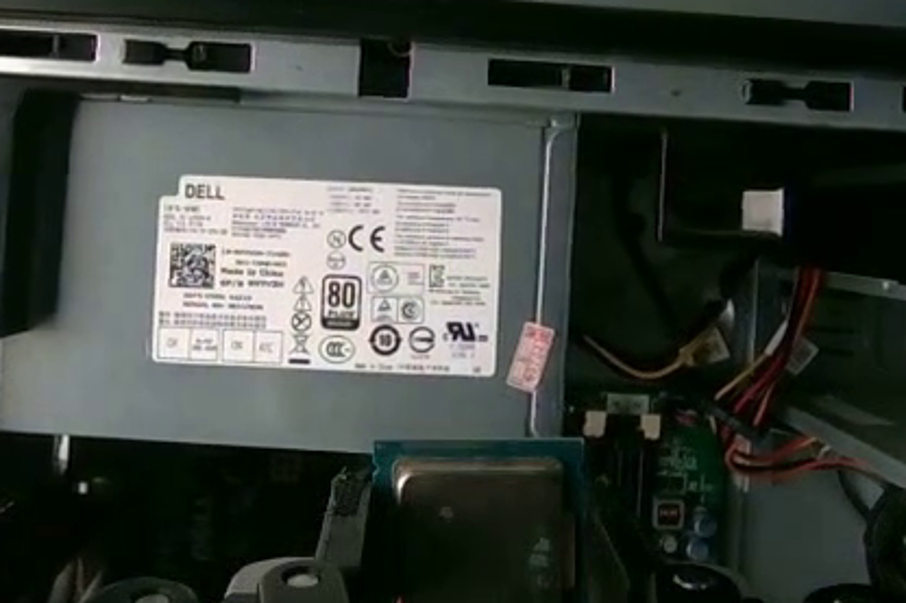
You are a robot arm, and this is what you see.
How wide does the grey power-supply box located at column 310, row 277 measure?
7.7 cm

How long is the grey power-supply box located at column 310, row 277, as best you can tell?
11.3 cm

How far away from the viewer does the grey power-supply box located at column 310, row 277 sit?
19.5 cm

